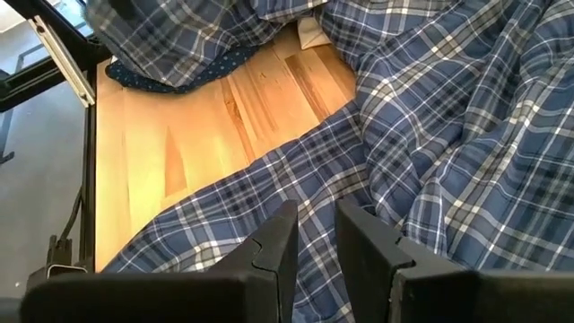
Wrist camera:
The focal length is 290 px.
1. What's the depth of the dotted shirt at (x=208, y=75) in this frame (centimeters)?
About 43.6 cm
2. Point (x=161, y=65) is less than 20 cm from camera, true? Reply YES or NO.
NO
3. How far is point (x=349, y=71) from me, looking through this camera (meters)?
About 0.382 m
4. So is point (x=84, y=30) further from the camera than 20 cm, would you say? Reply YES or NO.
YES
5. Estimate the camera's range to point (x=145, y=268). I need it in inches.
About 11.2 in
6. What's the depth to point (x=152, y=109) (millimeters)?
About 451 mm
